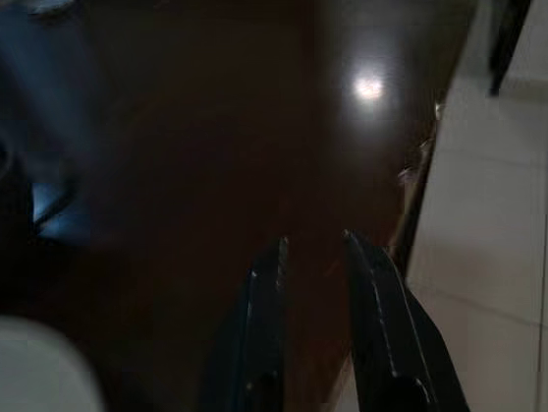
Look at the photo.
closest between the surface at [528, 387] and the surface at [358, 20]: the surface at [358, 20]
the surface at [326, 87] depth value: 365 millimeters
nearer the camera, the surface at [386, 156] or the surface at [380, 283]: the surface at [380, 283]
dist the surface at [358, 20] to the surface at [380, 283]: 443 millimeters
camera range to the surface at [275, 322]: 75 millimeters
